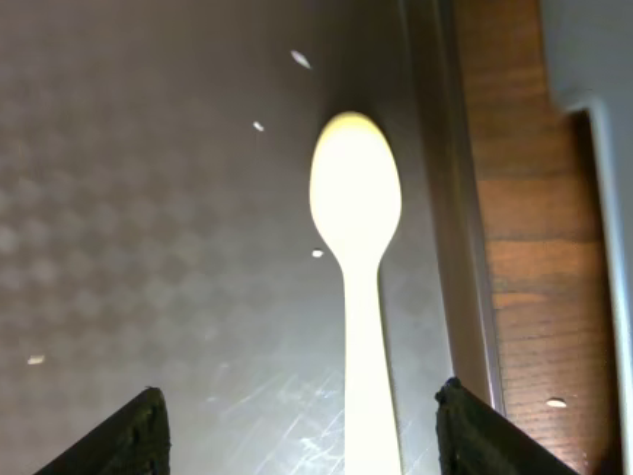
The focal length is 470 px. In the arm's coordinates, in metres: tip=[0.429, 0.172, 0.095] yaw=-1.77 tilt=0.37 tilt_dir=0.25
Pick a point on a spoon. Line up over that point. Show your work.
Spoon: pixel (354, 177)
Spot straight below the gripper: (335, 317)
Gap right in the image ≈ 0.007 m
Gap up in the image ≈ 0.056 m
Image right, in the arm's axes = (cos(yaw), sin(yaw)) = (cos(-1.77), sin(-1.77)) = (-0.198, -0.980)
Image up, in the arm's axes = (-sin(yaw), cos(yaw)) = (0.980, -0.198)
Move = gap right · image right + gap up · image up = 0.007 · (-0.198, -0.980) + 0.056 · (0.980, -0.198) = (0.053, -0.018) m
New position = tip + move = (0.429, 0.172) + (0.053, -0.018) = (0.482, 0.154) m
Length of the move = √(0.053² + (-0.018)²) = 0.056 m
Lined up before moving (within 0.02 m)? 0.056 ≥ 0.02, so no
